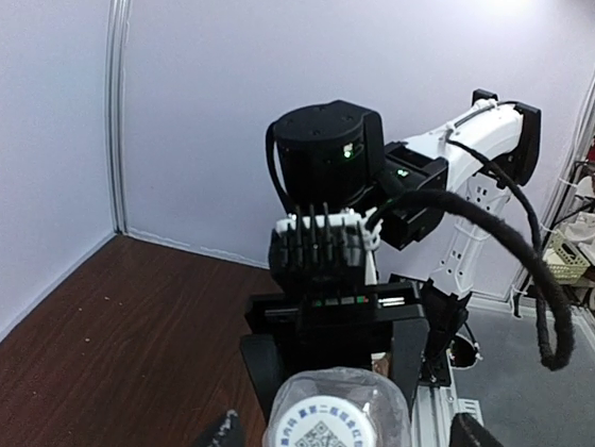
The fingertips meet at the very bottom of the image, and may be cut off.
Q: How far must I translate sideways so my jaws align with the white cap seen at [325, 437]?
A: Left: 0.6 cm.
